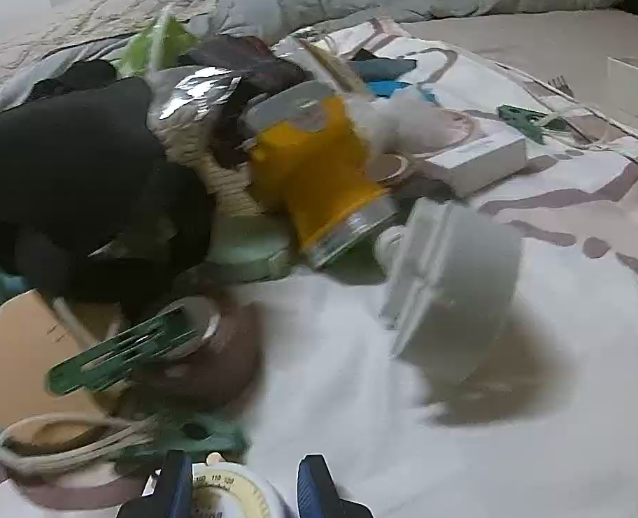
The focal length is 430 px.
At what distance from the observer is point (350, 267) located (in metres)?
0.19

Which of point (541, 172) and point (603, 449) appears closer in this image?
point (603, 449)

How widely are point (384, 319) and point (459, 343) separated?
52mm

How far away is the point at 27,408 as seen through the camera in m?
0.12

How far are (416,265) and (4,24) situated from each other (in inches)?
56.40

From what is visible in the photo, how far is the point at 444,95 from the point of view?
33.1cm

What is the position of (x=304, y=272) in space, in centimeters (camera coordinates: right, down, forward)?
(-0.7, 0.6, 19.7)

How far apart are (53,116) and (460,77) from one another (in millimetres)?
323

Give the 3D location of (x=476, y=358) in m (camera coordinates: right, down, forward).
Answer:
(0.042, 0.024, 0.107)

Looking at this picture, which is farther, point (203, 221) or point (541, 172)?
point (541, 172)

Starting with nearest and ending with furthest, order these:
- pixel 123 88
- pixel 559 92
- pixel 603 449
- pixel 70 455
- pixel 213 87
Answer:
pixel 603 449 → pixel 70 455 → pixel 123 88 → pixel 213 87 → pixel 559 92

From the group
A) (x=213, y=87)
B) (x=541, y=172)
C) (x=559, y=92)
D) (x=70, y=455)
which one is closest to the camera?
(x=70, y=455)

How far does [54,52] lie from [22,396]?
0.86m

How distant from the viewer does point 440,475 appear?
10.2 cm

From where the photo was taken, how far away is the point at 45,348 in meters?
0.14

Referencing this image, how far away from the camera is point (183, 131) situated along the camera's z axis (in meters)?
0.18

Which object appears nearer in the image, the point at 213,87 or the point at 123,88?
the point at 123,88

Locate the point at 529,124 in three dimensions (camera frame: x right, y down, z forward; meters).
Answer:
(0.144, -0.097, 0.260)

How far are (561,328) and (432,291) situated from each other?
0.205 ft

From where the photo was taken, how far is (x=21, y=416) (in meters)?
0.12

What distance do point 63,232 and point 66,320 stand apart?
0.03 meters

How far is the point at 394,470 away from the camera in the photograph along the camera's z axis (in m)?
0.11

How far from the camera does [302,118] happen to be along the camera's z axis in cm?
17.2
